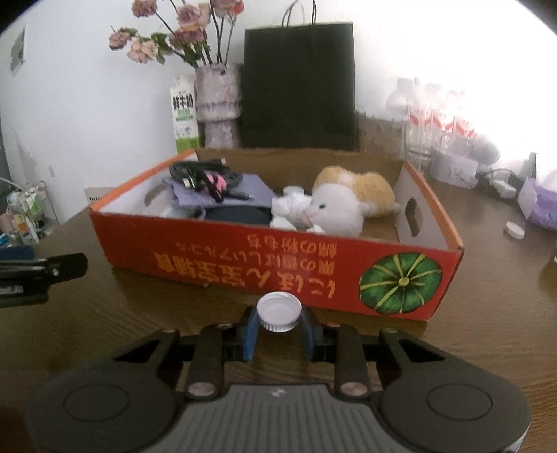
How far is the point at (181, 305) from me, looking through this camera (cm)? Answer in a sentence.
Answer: In this image, the depth of the point at (181, 305) is roughly 21.0 centimeters.
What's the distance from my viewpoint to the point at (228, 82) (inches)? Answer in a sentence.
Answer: The camera sees the point at (228, 82) at a depth of 20.4 inches.
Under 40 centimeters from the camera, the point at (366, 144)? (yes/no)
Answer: No.
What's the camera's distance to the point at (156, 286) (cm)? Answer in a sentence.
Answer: Relative to the camera, the point at (156, 286) sits at a depth of 22.8 centimeters.
